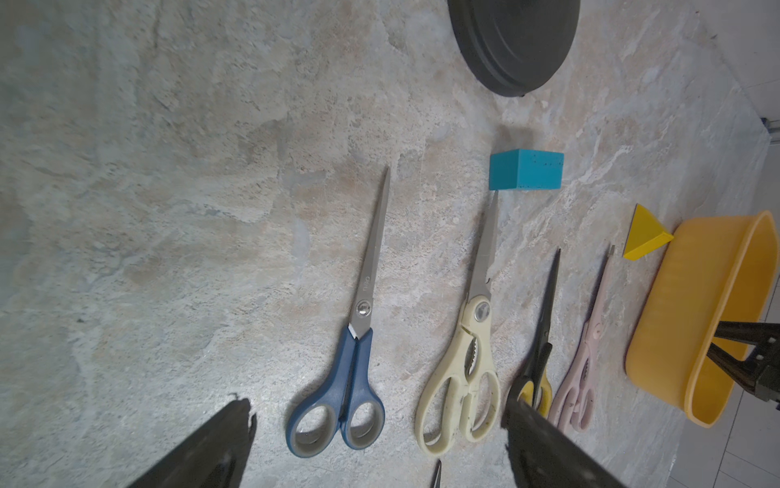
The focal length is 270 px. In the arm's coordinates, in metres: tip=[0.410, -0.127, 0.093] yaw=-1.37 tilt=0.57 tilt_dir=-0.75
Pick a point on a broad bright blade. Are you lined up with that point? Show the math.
Broad bright blade: at (486, 251)
Spot straight below the gripper: (319, 326)
Gap right in the picture ≈ 0.125 m
Gap up in the picture ≈ 0.036 m
Picture right, in the arm's axes = (cos(yaw), sin(yaw)) = (cos(-1.37), sin(-1.37)) = (0.199, -0.980)
Picture up, in the arm's axes = (-sin(yaw), cos(yaw)) = (0.980, 0.199)
Move = gap right × picture right + gap up × picture up = 0.125 × (0.199, -0.980) + 0.036 × (0.980, 0.199) = (0.060, -0.115) m
Target = tip + move = (0.410, -0.127) + (0.060, -0.115) = (0.470, -0.242) m
Length of the move = √(0.060² + (-0.115)²) = 0.130 m
Lined up (within 0.02 m)? 0.130 ≥ 0.02, so no
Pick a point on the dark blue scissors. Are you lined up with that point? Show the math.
Dark blue scissors: at (345, 392)
Spot straight below the gripper: (319, 326)
Gap right in the picture ≈ 0.014 m
Gap up in the picture ≈ -0.043 m
Picture right, in the arm's axes = (cos(yaw), sin(yaw)) = (cos(-1.37), sin(-1.37)) = (0.199, -0.980)
Picture up, in the arm's axes = (-sin(yaw), cos(yaw)) = (0.980, 0.199)
Move = gap right × picture right + gap up × picture up = 0.014 × (0.199, -0.980) + (-0.043) × (0.980, 0.199) = (-0.039, -0.022) m
Target = tip + move = (0.410, -0.127) + (-0.039, -0.022) = (0.371, -0.149) m
Length of the move = √((-0.039)² + (-0.022)²) = 0.045 m
Lined up (within 0.02 m)? 0.045 ≥ 0.02, so no
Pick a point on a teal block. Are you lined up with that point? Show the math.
Teal block: at (521, 168)
Spot straight below the gripper: (319, 326)
Gap right in the picture ≈ 0.133 m
Gap up in the picture ≈ 0.090 m
Picture right, in the arm's axes = (cos(yaw), sin(yaw)) = (cos(-1.37), sin(-1.37)) = (0.199, -0.980)
Picture up, in the arm's axes = (-sin(yaw), cos(yaw)) = (0.980, 0.199)
Move = gap right × picture right + gap up × picture up = 0.133 × (0.199, -0.980) + 0.090 × (0.980, 0.199) = (0.115, -0.112) m
Target = tip + move = (0.410, -0.127) + (0.115, -0.112) = (0.525, -0.239) m
Length of the move = √(0.115² + (-0.112)²) = 0.161 m
Lined up (within 0.02 m)? 0.161 ≥ 0.02, so no
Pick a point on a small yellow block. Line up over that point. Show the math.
Small yellow block: at (648, 236)
Spot straight below the gripper: (319, 326)
Gap right in the picture ≈ 0.359 m
Gap up in the picture ≈ 0.038 m
Picture right, in the arm's axes = (cos(yaw), sin(yaw)) = (cos(-1.37), sin(-1.37)) = (0.199, -0.980)
Picture up, in the arm's axes = (-sin(yaw), cos(yaw)) = (0.980, 0.199)
Move = gap right × picture right + gap up × picture up = 0.359 × (0.199, -0.980) + 0.038 × (0.980, 0.199) = (0.109, -0.344) m
Target = tip + move = (0.410, -0.127) + (0.109, -0.344) = (0.519, -0.471) m
Length of the move = √(0.109² + (-0.344)²) = 0.361 m
Lined up already (within 0.02 m)? 0.361 ≥ 0.02, so no
